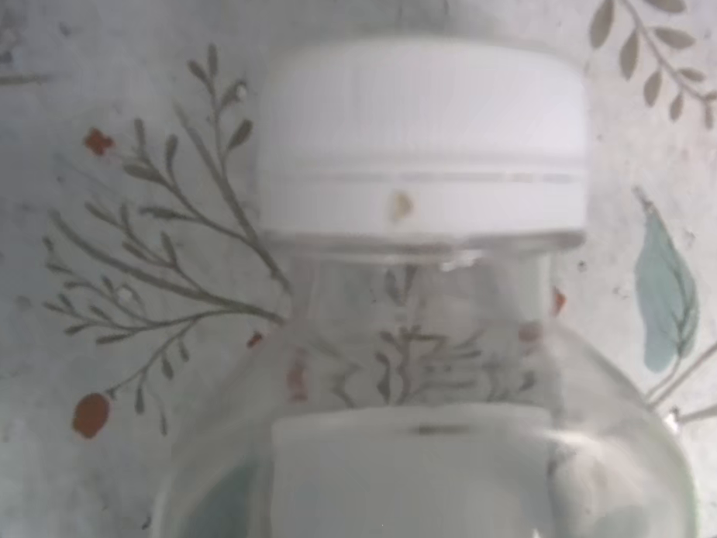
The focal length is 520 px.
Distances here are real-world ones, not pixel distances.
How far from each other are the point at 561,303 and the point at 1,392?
10.1 cm

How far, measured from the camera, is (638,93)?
0.291ft

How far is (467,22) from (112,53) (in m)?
0.056

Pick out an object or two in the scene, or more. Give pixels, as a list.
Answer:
- white-capped bottle [417, 501]

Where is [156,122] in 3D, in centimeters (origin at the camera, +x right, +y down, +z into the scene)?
(-3.1, -2.1, 9.2)

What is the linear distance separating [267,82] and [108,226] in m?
0.035

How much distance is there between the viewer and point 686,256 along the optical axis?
91 mm

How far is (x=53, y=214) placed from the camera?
9.4cm

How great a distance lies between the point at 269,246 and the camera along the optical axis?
0.307ft

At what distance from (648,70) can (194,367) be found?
9.3 cm

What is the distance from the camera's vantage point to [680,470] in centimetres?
9.6

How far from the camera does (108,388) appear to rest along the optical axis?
97 millimetres

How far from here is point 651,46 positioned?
88 millimetres

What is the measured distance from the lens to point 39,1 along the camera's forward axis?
9.1 cm

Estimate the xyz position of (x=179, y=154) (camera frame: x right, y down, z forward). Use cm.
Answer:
(-2.8, -1.7, 9.2)
